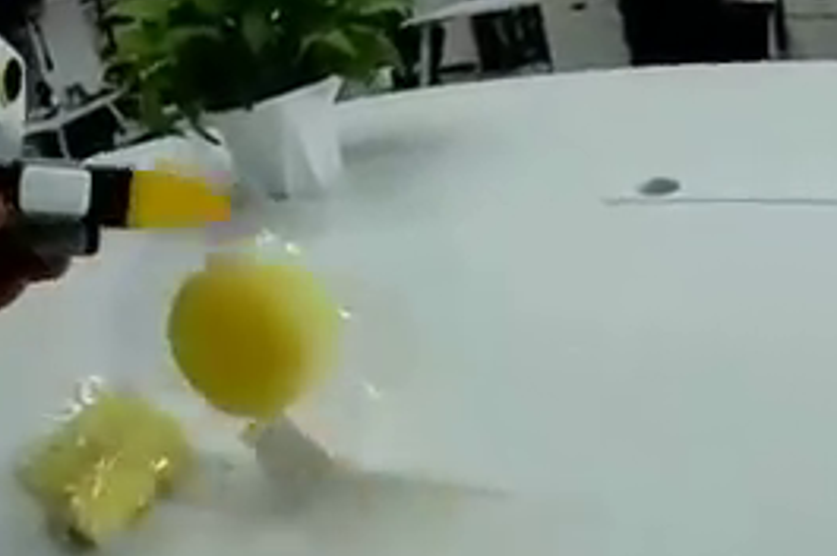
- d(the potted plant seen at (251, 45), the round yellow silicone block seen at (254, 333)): 0.51 m.
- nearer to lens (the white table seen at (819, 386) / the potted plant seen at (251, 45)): The white table.
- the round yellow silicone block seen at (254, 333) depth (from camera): 0.29 m.
